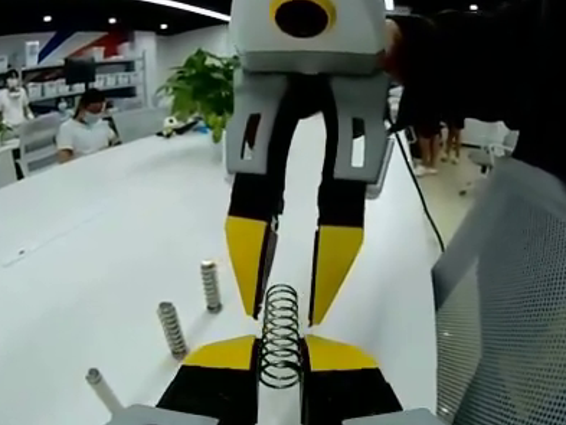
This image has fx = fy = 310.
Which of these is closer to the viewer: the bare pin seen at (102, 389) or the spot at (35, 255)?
bare pin seen at (102, 389)
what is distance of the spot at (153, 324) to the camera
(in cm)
27.1
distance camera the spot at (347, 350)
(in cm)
9.1
